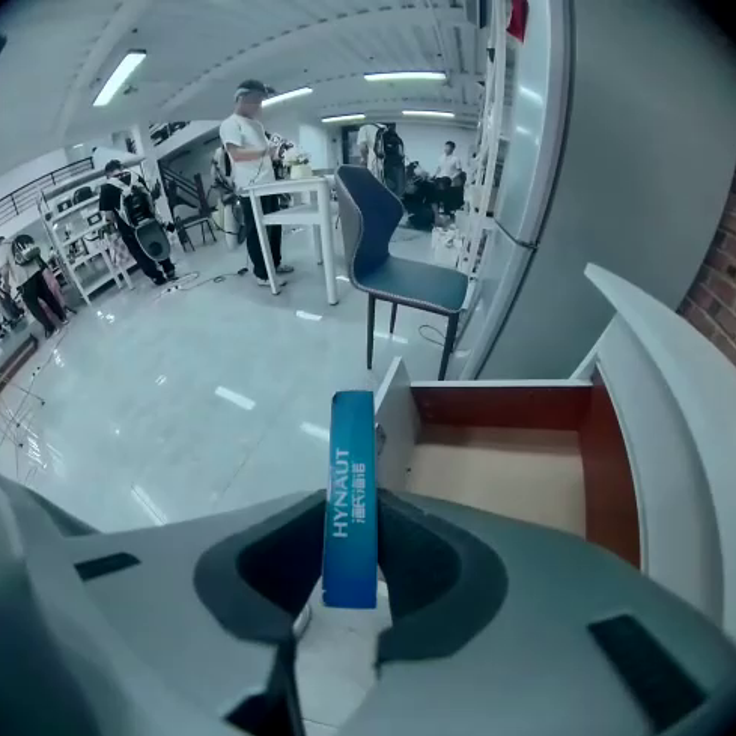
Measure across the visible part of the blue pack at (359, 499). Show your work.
Physical span ~ 2.1 cm
Opposite edges: (328, 499), (377, 499)
Apparent span = 377 - 328 = 49 px
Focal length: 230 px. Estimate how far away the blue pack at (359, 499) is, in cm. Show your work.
Distance from the camera = focal length * physical span / apparent span = 230 * 2.1 / 49 = 9.9 cm
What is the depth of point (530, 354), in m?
0.572
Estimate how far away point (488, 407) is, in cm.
31.9
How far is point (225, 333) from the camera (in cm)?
128.4
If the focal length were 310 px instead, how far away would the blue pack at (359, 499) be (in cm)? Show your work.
Distance from the camera = focal length * physical span / apparent span = 310 * 2.1 / 49 = 13.3 cm
